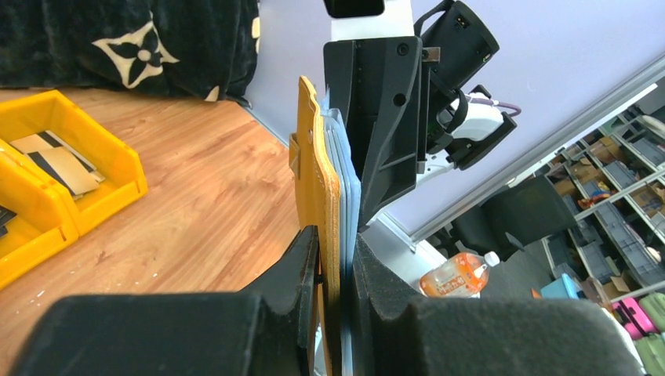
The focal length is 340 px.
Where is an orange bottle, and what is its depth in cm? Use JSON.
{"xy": [458, 280], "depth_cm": 79.9}
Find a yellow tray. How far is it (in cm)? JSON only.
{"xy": [40, 113], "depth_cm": 46.8}
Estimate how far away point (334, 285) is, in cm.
11.1
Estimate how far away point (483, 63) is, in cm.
28.6
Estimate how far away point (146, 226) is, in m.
0.519
